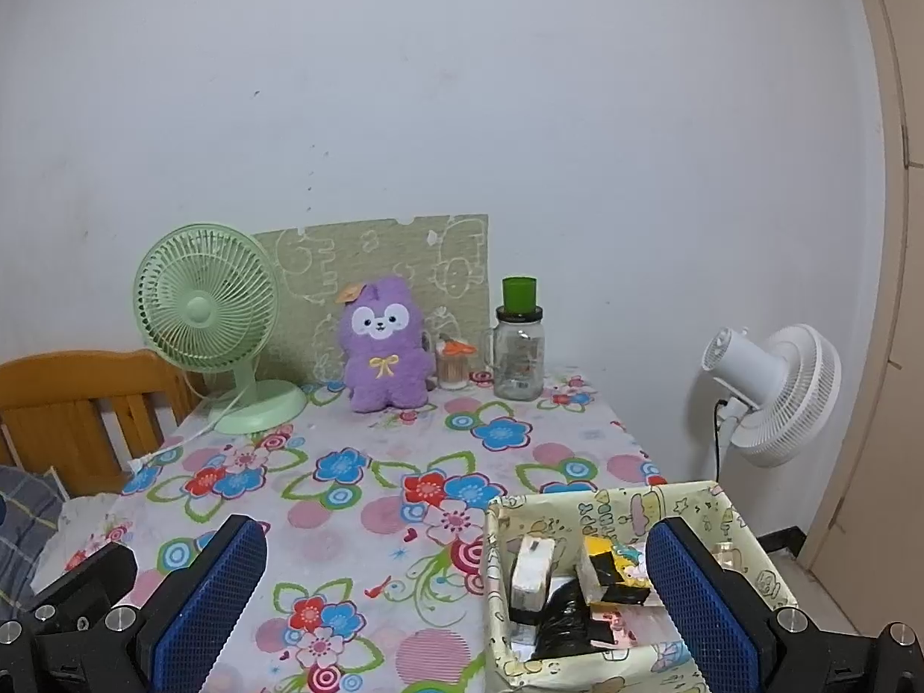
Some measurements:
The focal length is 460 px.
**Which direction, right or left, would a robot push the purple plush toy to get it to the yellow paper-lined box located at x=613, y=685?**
right

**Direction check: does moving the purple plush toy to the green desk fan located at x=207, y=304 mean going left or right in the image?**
left

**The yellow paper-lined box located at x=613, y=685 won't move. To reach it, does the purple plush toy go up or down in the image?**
down

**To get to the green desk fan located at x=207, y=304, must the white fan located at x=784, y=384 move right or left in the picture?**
left

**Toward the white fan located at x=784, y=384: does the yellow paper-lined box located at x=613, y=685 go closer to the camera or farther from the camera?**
farther

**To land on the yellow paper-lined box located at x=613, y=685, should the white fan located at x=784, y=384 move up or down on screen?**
down

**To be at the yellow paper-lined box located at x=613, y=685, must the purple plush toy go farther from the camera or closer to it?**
closer

